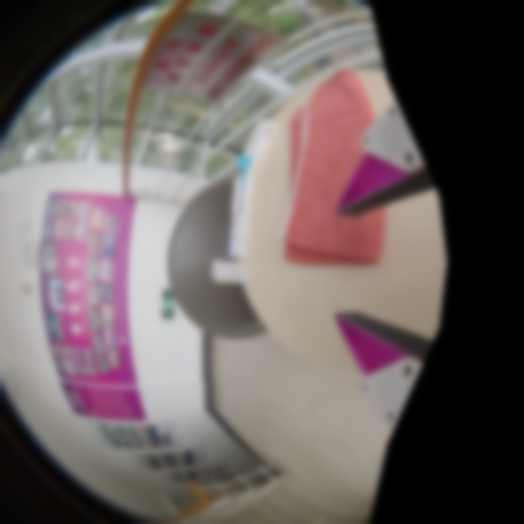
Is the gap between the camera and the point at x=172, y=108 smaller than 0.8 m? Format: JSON {"answer": false}
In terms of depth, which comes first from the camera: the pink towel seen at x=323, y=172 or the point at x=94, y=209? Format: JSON {"answer": "pink towel seen at x=323, y=172"}
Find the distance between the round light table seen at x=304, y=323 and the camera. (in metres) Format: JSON {"answer_m": 0.33}
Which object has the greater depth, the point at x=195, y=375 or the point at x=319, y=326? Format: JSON {"answer": "point at x=195, y=375"}
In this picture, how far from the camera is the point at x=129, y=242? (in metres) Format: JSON {"answer_m": 1.81}
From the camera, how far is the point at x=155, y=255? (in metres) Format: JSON {"answer_m": 2.00}
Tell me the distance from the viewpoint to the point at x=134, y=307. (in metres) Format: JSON {"answer_m": 1.86}
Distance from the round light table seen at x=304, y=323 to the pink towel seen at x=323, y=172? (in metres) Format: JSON {"answer_m": 0.25}
